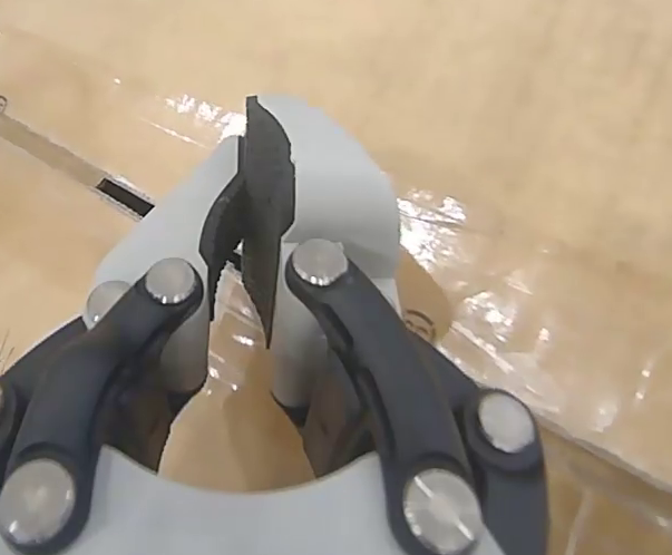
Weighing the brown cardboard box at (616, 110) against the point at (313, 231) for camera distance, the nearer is the point at (313, 231).
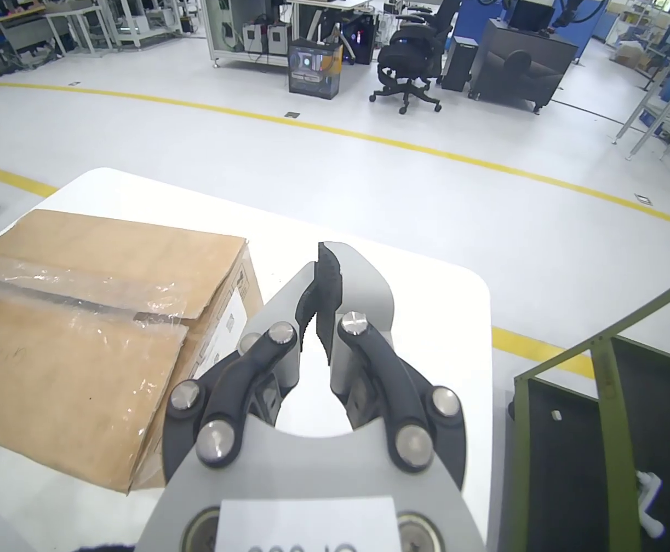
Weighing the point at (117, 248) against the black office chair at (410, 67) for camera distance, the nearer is the point at (117, 248).
